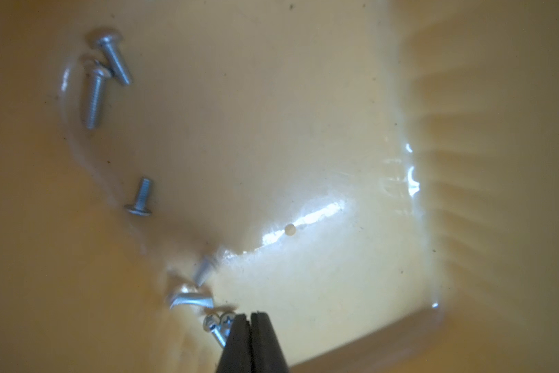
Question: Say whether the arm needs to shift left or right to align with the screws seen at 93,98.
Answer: left

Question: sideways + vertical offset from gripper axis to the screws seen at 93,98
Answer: 6.1 cm to the left / 7.8 cm up

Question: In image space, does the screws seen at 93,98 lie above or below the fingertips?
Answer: above

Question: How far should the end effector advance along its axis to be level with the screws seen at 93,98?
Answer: 3.7 cm

